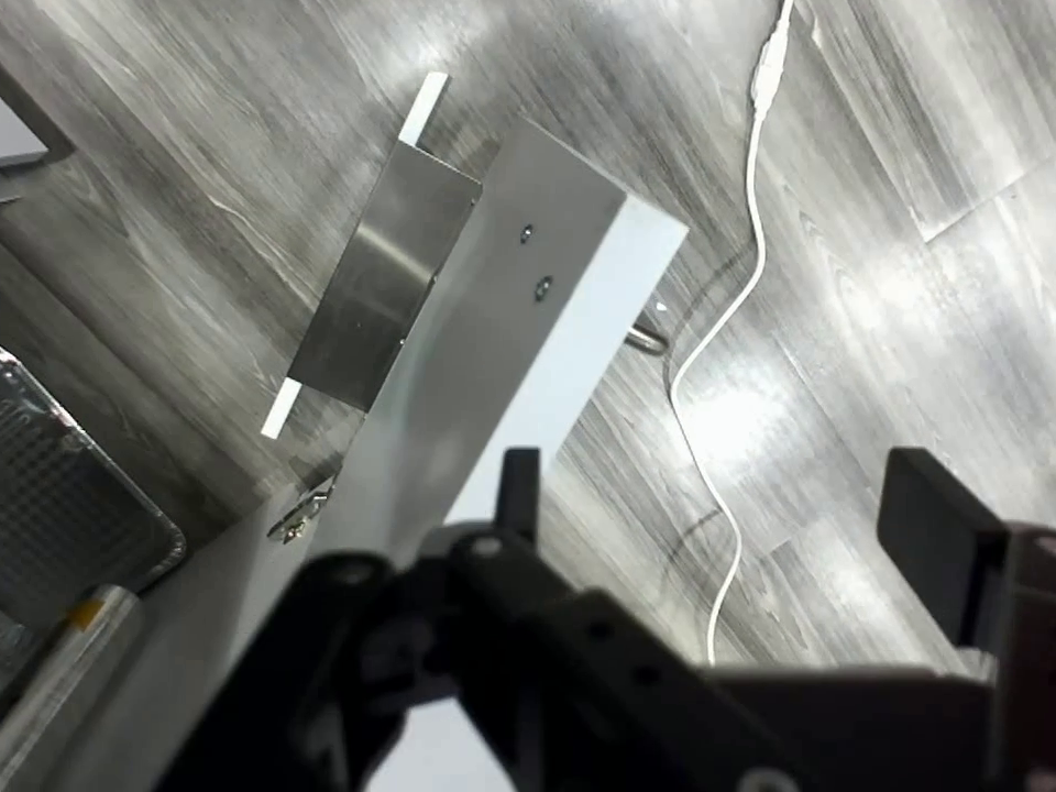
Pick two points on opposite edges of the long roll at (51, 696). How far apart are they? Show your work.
True size ≈ 5.9 cm
Opposite edges: (29, 681), (84, 718)
Apparent size = sqrt((84 - 29)^2 + (718 - 681)^2) = 66 px
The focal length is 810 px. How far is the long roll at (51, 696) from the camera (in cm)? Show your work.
Depth = focal length * true size / apparent size = 810 * 5.9 / 66 = 72.4 cm
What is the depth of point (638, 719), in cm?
7.9
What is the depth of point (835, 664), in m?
1.293
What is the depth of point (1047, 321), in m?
1.116
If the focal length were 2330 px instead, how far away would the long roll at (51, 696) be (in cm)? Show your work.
Depth = focal length * true size / apparent size = 2330 * 5.9 / 66 = 208.3 cm
